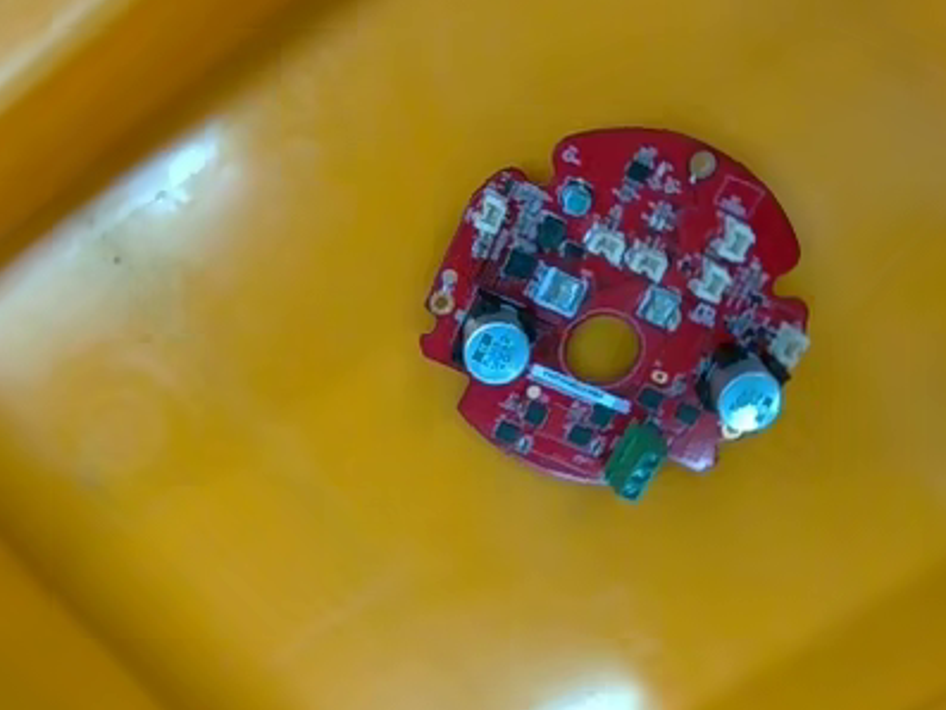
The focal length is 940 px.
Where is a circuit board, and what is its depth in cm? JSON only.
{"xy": [608, 318], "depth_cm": 23.3}
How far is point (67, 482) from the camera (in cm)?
25.0
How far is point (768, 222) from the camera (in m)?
0.220
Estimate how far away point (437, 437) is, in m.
0.250
